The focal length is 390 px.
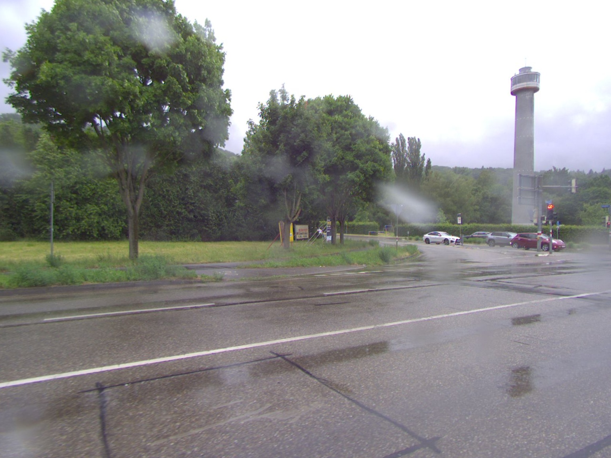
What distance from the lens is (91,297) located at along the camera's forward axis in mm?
9904

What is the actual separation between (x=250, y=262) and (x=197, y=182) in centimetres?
3457

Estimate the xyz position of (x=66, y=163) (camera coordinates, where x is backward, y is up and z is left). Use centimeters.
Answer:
(-3953, 661, 2515)

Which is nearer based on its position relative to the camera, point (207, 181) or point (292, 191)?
point (292, 191)

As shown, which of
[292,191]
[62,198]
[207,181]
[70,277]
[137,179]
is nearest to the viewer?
[70,277]

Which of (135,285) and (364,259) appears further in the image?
(364,259)

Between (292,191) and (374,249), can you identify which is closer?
(374,249)

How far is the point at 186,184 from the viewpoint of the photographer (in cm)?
4607

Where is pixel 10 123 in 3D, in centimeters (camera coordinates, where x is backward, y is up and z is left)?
(-4306, 1173, 3408)

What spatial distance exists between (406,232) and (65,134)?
225 ft

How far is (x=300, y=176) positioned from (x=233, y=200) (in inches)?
1129

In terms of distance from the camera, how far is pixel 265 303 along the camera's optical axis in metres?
21.9

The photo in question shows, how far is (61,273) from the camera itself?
31.3 feet

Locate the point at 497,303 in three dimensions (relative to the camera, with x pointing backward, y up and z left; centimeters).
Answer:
(-794, -142, -381)

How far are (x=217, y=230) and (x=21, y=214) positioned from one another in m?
19.5

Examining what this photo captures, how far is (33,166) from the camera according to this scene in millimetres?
38742

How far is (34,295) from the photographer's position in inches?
355

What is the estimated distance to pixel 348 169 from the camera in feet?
105

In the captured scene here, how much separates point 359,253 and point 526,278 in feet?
27.7

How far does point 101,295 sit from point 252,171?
11.9 metres

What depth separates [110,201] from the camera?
4117 cm

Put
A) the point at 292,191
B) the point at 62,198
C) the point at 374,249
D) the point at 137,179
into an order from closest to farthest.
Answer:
the point at 137,179, the point at 374,249, the point at 292,191, the point at 62,198

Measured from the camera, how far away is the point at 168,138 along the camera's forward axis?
16.1 m
